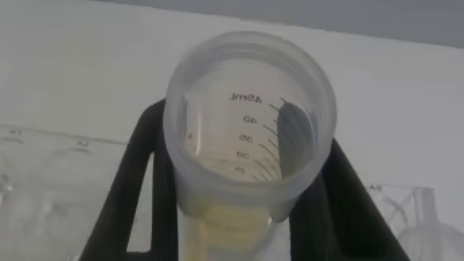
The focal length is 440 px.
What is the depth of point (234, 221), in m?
0.10
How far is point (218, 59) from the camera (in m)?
0.10
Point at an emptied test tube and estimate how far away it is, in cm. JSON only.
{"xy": [252, 105], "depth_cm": 11.1}
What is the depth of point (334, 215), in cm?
8.9
